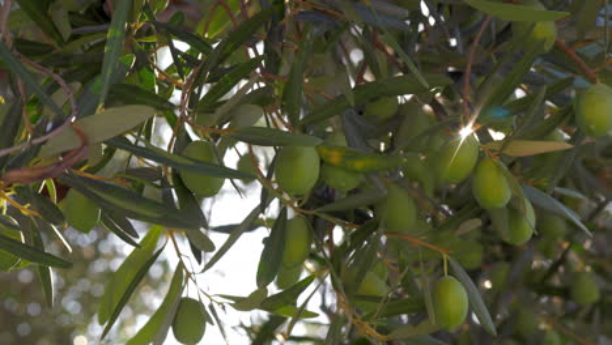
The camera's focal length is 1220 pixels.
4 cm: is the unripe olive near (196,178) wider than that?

No.

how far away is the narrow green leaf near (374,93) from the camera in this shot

46.8 cm.

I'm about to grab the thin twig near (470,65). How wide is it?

0.2 cm.

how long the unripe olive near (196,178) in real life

2.1 cm.

